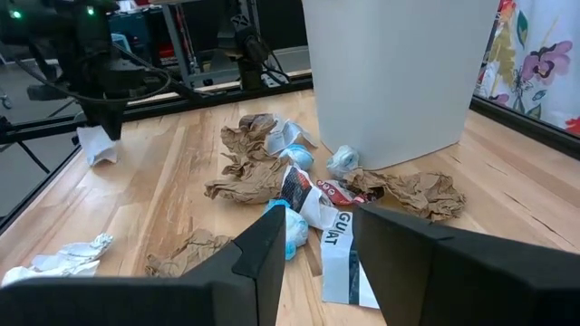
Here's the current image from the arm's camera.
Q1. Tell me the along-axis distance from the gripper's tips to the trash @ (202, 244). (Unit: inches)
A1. 6.6 inches

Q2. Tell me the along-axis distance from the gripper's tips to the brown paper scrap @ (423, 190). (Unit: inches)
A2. 7.5 inches

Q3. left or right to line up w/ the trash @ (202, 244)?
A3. Left

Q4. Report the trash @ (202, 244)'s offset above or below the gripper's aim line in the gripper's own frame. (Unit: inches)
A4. Down: 5.3 inches

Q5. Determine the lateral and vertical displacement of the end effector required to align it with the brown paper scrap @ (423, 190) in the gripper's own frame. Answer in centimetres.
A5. Right: 13.2 centimetres / down: 8.1 centimetres

